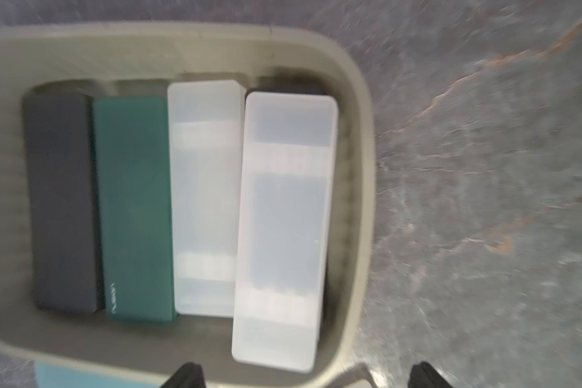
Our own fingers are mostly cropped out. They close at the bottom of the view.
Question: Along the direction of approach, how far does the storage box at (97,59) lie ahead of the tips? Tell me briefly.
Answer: Close to 183 mm.

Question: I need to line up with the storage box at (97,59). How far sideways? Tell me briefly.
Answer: Probably 166 mm left.

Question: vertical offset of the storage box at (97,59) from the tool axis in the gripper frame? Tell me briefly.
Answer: Move 104 mm up.

